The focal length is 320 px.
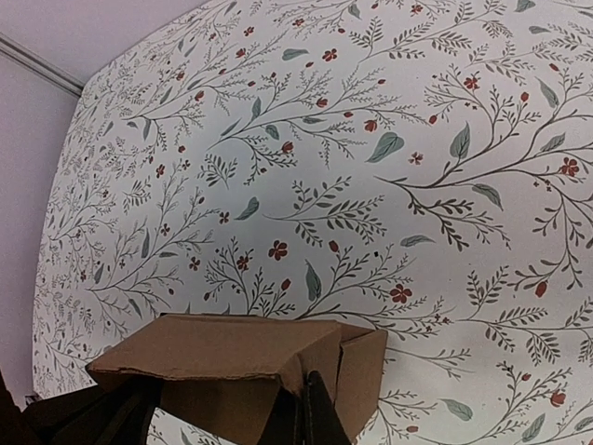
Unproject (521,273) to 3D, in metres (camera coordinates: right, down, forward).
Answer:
(0.153, 0.035, 0.177)

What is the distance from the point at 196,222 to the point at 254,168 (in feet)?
0.27

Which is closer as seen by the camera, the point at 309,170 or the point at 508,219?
the point at 508,219

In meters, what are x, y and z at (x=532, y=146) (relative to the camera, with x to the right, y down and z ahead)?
(0.179, -0.057, 0.190)

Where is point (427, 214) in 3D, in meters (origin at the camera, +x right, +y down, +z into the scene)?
(0.095, -0.006, 0.216)

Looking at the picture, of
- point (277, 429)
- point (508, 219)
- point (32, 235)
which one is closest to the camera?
point (277, 429)

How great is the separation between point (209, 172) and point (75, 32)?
1.705ft

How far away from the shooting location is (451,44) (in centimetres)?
23.6

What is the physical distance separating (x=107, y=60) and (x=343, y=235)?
26.54 inches

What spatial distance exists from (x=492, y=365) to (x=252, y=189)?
244mm

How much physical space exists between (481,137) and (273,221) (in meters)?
0.18

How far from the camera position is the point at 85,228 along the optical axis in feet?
1.37

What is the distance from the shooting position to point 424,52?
0.810 ft

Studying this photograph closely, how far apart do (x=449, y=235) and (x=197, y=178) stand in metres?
0.25

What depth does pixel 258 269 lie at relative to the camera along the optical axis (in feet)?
0.87

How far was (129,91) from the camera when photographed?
462 millimetres

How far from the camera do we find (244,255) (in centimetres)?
27.5

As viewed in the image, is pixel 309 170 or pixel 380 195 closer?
pixel 380 195

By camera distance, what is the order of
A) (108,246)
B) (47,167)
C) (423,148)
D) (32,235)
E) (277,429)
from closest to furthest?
(277,429)
(423,148)
(108,246)
(32,235)
(47,167)

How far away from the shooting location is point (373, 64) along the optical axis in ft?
0.87

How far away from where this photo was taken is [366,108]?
0.26 metres

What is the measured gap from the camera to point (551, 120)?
0.18 meters

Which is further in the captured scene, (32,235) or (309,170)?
(32,235)
